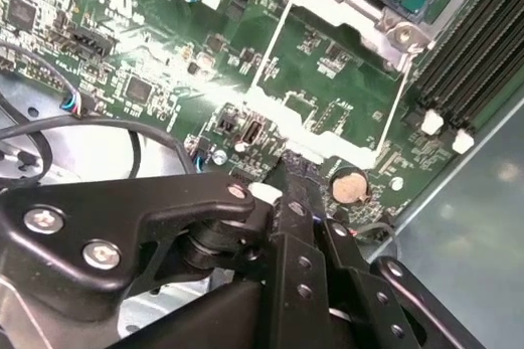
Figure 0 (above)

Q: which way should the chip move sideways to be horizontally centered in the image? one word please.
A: right
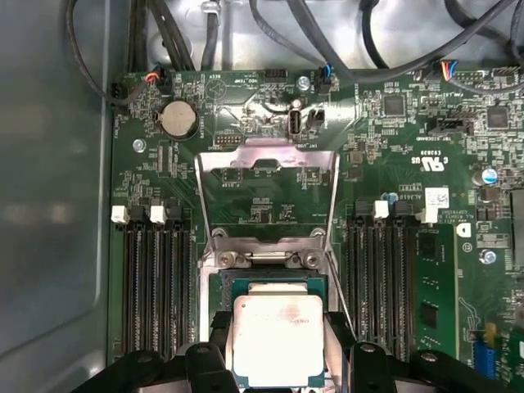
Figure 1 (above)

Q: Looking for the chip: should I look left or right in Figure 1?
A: right
